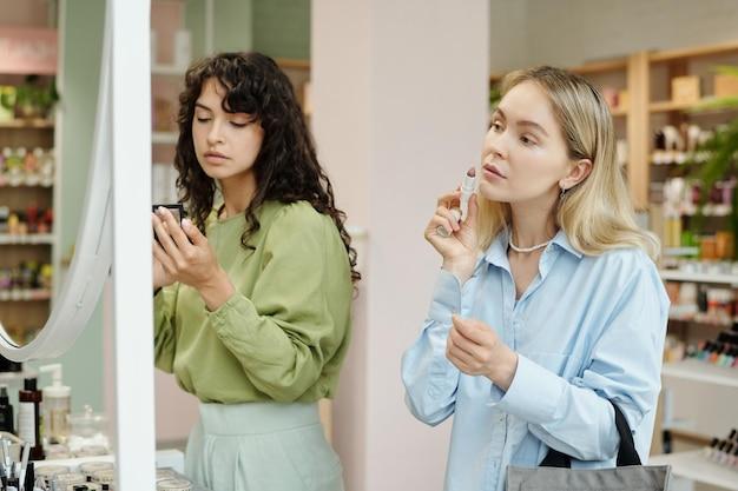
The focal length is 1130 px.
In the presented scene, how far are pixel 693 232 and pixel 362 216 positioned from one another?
4.80 metres

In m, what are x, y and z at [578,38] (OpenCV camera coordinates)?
(1.86, -1.84, 10.02)

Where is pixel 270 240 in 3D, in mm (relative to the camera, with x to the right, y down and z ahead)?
(-205, -10, 2348)

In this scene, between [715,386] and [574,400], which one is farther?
[715,386]

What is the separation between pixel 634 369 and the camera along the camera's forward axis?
1.86 meters

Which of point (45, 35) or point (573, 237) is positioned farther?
point (45, 35)

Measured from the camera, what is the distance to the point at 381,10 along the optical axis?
3.97m

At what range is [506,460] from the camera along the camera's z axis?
1.94 meters

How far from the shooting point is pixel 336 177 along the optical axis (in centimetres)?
416

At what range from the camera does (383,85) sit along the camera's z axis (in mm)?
3975

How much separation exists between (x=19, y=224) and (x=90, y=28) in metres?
1.55

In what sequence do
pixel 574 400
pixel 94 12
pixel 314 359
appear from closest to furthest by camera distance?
pixel 574 400 → pixel 314 359 → pixel 94 12

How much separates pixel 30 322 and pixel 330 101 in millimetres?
4914

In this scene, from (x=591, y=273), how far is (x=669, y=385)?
4.43 m

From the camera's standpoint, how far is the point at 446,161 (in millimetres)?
4102

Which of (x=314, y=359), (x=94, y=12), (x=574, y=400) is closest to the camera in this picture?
(x=574, y=400)

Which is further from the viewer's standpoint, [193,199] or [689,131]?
[689,131]

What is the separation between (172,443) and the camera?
548 cm

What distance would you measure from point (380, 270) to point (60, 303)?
254cm

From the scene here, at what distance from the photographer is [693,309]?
7891 mm

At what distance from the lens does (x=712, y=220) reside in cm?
873

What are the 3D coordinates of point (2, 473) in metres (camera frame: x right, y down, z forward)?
(-0.67, 0.42, 2.06)

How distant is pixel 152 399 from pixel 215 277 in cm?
83
